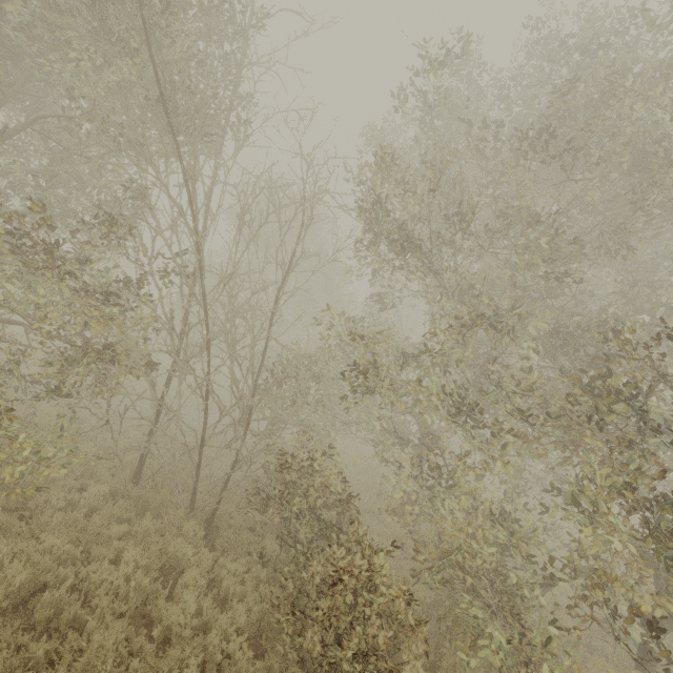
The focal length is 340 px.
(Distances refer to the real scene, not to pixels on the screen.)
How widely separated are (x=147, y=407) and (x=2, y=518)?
8504 mm

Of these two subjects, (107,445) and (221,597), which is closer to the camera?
(221,597)

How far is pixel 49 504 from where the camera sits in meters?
6.43

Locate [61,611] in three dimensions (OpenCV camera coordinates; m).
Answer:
(-4.01, 4.01, 4.90)

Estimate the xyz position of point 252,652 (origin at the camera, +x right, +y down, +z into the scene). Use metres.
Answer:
(-1.26, 4.76, 5.07)

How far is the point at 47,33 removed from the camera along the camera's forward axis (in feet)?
17.6

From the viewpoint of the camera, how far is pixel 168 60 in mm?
5695

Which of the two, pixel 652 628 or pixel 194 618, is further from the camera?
pixel 194 618

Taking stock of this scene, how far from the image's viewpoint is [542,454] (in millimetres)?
6145

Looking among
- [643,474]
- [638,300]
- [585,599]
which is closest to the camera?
[643,474]

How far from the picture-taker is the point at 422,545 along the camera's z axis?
788 cm

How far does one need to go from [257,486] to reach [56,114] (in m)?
8.43

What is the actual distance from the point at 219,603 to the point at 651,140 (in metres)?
11.9

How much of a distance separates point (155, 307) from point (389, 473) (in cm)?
1330

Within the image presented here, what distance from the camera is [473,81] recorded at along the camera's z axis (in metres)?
11.2

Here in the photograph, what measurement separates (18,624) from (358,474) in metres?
10.8

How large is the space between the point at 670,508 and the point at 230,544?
23.6 feet

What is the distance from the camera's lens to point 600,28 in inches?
347

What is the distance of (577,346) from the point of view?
737 cm

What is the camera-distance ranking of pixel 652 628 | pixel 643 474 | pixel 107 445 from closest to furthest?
pixel 643 474, pixel 652 628, pixel 107 445

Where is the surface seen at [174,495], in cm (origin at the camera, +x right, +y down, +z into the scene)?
(-377, 370, 781)

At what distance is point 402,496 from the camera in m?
8.09
